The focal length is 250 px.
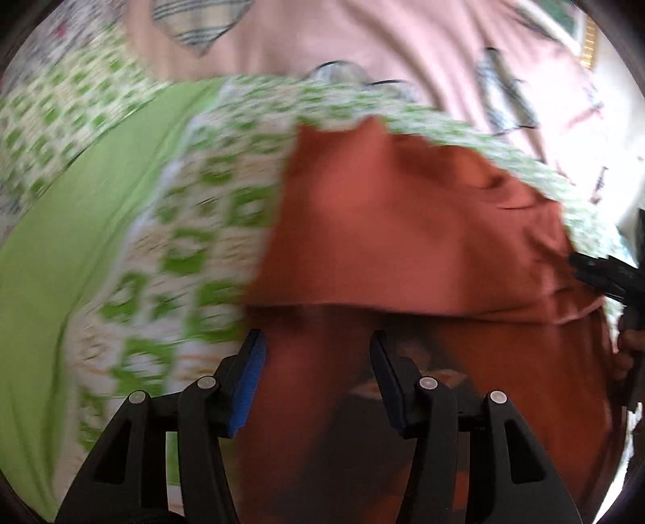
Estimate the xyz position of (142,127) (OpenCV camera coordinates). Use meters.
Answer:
(-0.269, -0.221, 0.265)

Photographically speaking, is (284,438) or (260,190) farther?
(260,190)

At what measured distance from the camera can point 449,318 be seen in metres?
0.173

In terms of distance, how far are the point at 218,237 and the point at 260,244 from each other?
3.5 cm

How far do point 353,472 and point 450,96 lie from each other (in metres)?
0.549

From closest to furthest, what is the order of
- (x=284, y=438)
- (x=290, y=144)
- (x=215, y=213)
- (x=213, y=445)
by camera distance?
(x=213, y=445), (x=284, y=438), (x=215, y=213), (x=290, y=144)

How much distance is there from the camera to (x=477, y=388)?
0.144 metres

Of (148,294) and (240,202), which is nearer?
(148,294)

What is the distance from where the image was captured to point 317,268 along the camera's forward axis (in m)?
0.151

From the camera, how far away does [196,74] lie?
33.3 cm

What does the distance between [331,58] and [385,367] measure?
456 mm

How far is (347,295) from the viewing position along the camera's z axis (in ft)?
0.466

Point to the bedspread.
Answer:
[80,225]

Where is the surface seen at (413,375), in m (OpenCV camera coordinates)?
(0.034, 0.037, 0.079)

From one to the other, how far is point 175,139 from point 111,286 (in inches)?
8.04

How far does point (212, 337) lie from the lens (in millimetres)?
150

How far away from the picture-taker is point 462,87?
31.3 cm

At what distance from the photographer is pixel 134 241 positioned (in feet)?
0.553
